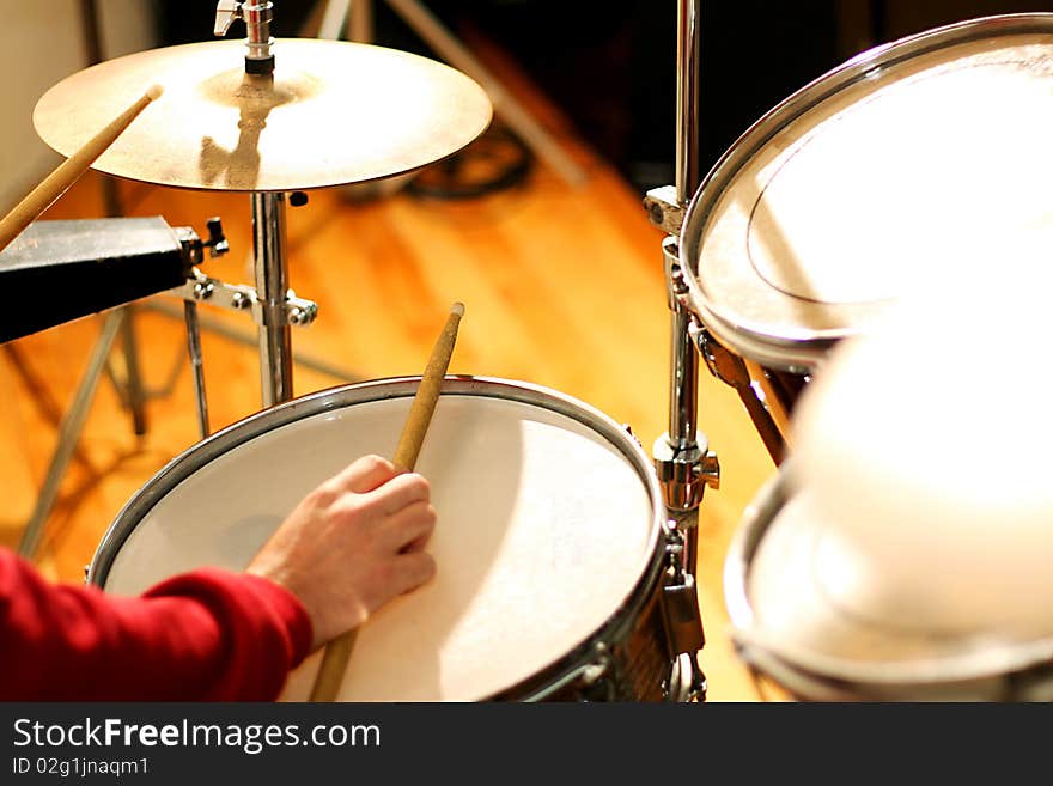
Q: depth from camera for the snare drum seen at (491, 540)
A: 1.2 metres
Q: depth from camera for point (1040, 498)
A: 0.9 metres
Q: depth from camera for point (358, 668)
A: 1.2 metres
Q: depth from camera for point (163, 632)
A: 1.1 metres
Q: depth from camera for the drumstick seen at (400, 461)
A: 1.2 metres
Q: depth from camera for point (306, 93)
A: 1.5 metres
